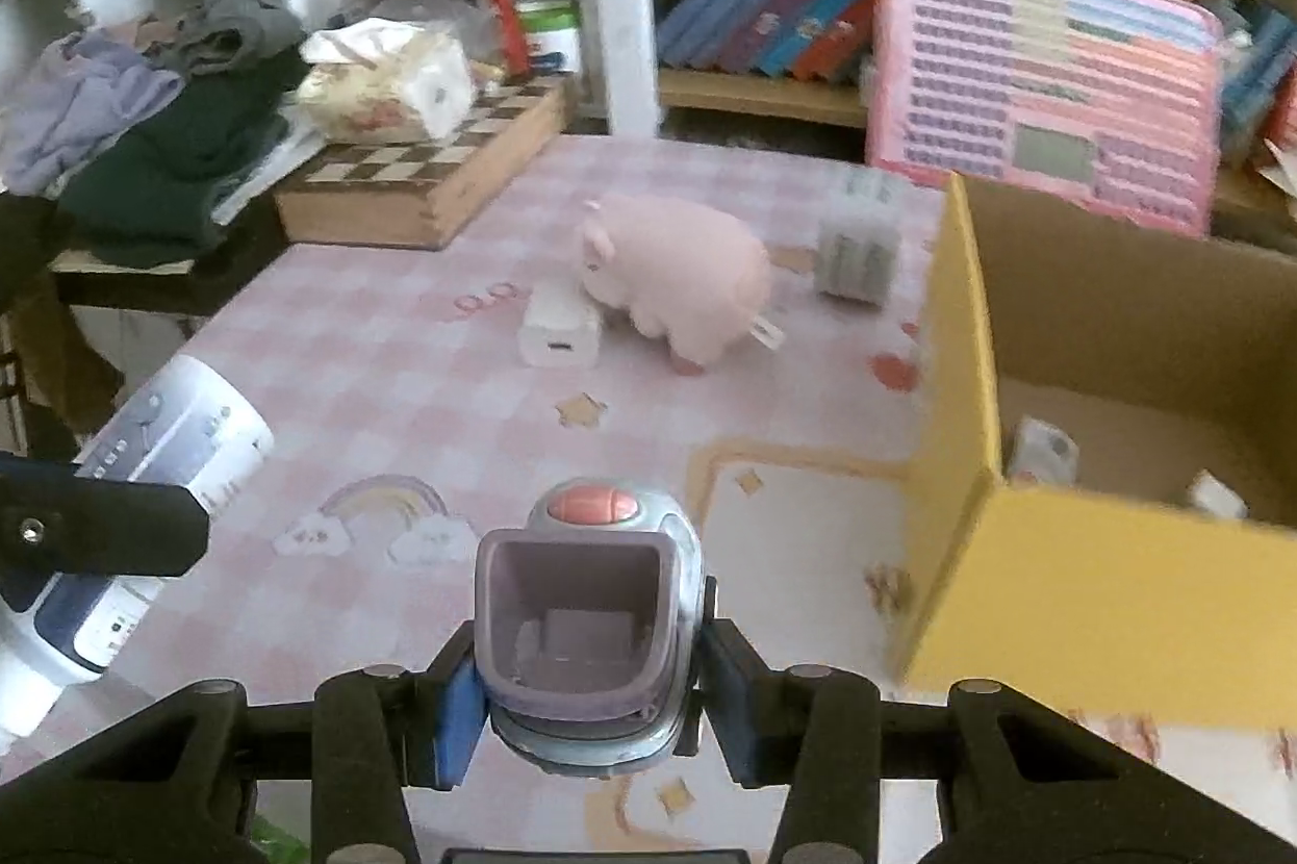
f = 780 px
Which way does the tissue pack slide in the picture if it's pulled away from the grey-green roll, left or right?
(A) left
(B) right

(A) left

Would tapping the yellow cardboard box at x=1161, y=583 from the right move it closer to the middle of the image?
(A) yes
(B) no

(A) yes

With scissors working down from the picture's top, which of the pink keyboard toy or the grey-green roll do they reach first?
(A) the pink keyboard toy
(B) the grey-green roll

(A) the pink keyboard toy

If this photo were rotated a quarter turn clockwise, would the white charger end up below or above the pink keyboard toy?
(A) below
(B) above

(B) above

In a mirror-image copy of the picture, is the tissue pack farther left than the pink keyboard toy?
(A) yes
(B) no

(B) no

